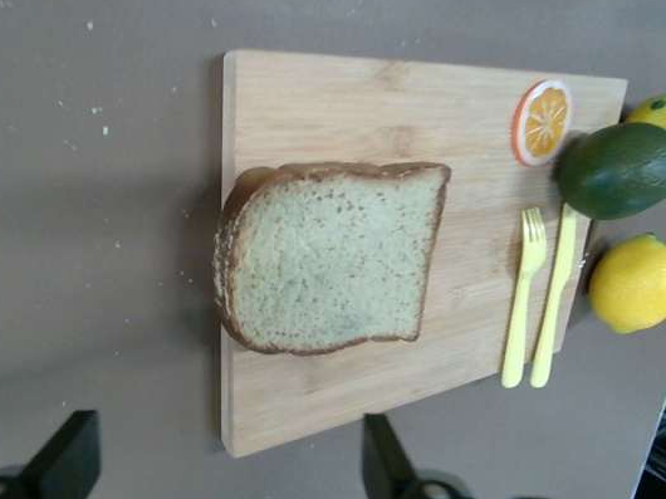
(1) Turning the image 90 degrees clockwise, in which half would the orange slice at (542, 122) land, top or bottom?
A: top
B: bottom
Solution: B
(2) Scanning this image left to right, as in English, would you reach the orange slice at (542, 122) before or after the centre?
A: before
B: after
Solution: B
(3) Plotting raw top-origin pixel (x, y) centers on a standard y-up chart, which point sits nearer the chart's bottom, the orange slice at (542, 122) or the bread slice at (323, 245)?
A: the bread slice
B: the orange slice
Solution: B
